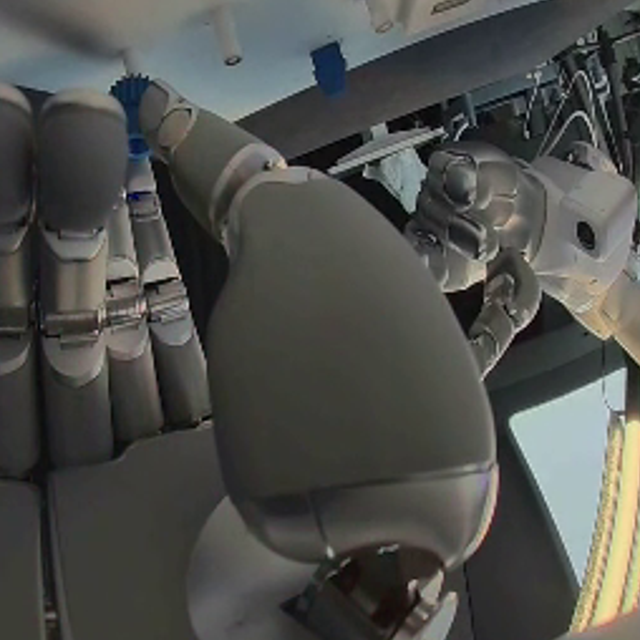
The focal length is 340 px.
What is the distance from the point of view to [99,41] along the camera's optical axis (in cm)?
8.4

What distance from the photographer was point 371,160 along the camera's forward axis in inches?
60.11

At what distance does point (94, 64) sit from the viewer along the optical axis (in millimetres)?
95

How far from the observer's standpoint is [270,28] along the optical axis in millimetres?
132

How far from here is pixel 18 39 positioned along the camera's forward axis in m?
0.059

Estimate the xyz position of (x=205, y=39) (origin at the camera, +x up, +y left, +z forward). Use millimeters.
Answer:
(97, 45, 118)

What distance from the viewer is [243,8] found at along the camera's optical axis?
10.8cm

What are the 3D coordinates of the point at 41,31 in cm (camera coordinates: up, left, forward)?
(7.1, 8.4, 6.3)

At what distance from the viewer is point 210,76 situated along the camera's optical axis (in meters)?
0.155

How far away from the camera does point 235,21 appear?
115mm

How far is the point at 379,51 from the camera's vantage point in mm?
207

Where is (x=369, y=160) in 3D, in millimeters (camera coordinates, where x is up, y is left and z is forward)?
(579, -248, 1522)
